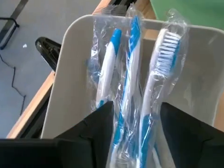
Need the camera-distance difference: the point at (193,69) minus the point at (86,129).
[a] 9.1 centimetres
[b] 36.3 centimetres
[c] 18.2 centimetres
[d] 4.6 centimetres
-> a
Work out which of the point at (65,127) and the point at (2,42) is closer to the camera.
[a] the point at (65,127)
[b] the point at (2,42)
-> a
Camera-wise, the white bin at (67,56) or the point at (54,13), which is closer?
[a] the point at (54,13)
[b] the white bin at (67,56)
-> b
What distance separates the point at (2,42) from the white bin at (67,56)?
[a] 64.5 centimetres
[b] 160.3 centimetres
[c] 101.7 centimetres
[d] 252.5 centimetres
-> b
